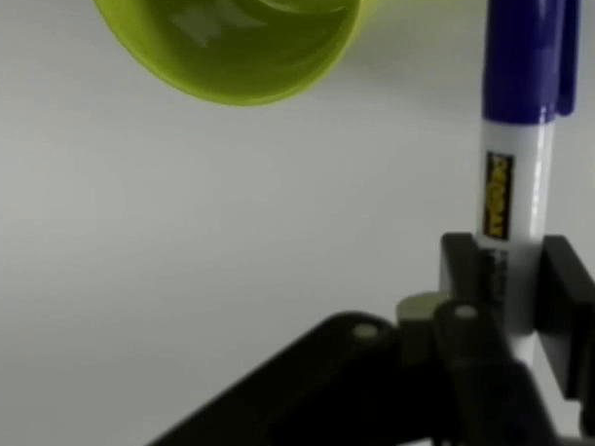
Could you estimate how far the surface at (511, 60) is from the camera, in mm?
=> Approximately 139 millimetres.
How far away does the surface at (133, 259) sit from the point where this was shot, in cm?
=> Close to 40.2 centimetres.
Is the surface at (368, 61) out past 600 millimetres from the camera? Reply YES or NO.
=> NO.
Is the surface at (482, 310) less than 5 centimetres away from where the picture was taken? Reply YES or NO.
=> NO.
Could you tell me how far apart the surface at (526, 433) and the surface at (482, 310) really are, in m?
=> Estimated: 0.041 metres.
